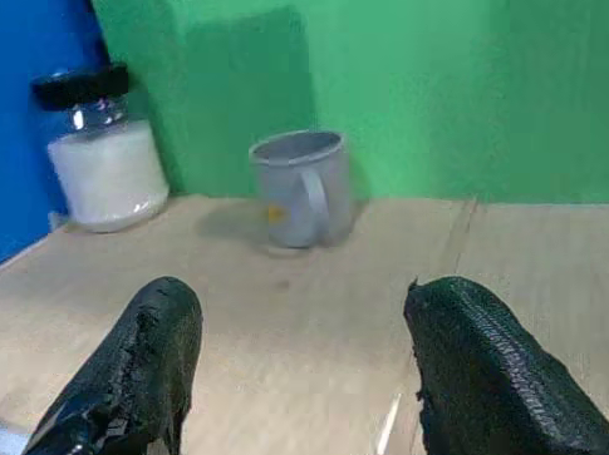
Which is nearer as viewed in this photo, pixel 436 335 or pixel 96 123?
pixel 436 335

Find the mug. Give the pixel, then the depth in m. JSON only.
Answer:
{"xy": [303, 186], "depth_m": 0.411}

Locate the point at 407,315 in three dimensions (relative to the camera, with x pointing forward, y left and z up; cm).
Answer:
(10.5, -2.1, -1.8)

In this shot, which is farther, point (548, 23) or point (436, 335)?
point (548, 23)

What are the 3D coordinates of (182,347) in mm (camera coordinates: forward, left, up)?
(85, 21, -21)

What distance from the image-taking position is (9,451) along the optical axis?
275 mm

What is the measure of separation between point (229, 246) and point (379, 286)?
0.157m

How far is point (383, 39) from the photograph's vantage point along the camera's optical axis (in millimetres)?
441

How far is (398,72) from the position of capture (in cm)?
44.8

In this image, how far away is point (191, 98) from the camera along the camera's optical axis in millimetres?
546

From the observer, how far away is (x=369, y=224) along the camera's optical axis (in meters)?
0.459

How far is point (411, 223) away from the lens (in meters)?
0.450

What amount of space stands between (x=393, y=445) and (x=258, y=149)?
0.287 metres

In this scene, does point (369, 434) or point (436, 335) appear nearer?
point (436, 335)

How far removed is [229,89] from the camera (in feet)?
1.714

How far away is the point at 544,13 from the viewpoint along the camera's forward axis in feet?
1.274

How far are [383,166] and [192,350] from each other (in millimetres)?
419

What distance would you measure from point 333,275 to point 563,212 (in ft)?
0.652
